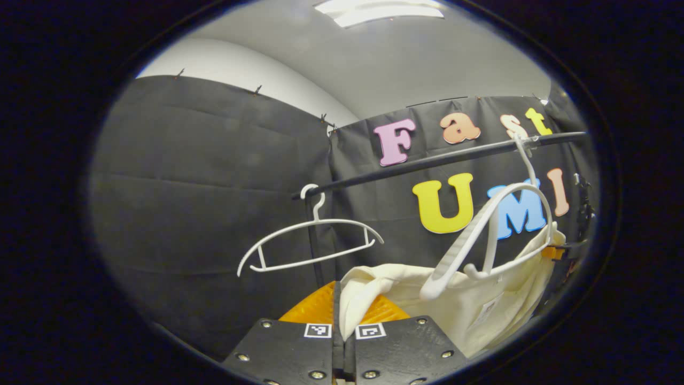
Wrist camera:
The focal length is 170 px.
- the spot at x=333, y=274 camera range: 89.2 cm
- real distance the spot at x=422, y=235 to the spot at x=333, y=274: 56.1 cm
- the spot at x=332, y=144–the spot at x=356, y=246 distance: 93.8 cm
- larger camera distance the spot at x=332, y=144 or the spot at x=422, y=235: The spot at x=332, y=144
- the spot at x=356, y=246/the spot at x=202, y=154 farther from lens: The spot at x=356, y=246
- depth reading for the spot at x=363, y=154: 120.0 cm
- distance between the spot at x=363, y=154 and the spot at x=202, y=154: 102.2 cm
